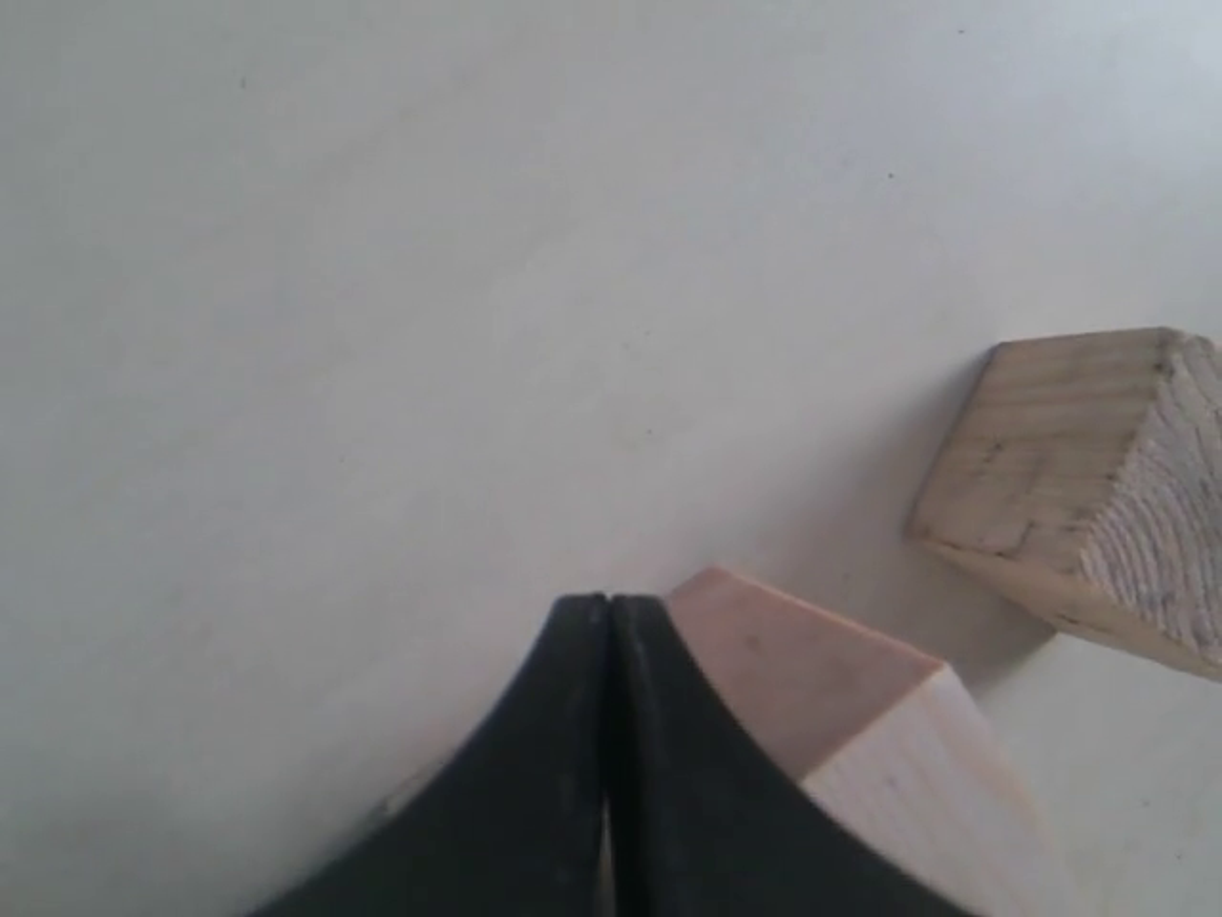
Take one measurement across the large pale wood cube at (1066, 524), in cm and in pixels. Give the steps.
Actual size ≈ 6.0 cm
Endpoints: (1066, 337), (1066, 629)
Apparent size = 629 - 337 = 292 px
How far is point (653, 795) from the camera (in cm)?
7.4
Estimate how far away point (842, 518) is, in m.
0.20
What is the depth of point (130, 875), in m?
0.16
